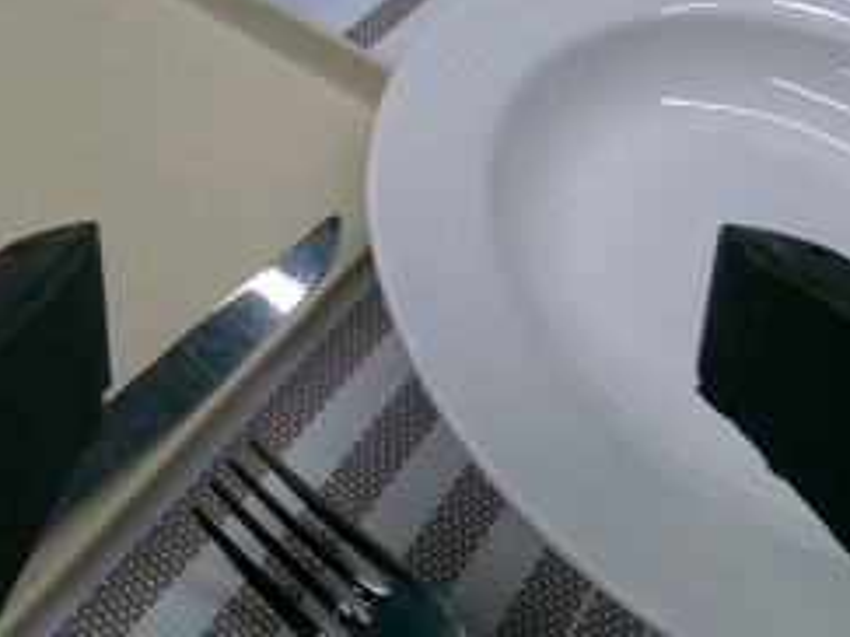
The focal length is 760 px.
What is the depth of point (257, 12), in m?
0.24
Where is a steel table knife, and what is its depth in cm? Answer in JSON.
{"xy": [215, 355], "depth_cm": 17.7}
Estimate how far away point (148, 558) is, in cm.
15.6
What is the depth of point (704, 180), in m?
0.22
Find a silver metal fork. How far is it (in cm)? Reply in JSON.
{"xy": [327, 565], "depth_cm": 15.5}
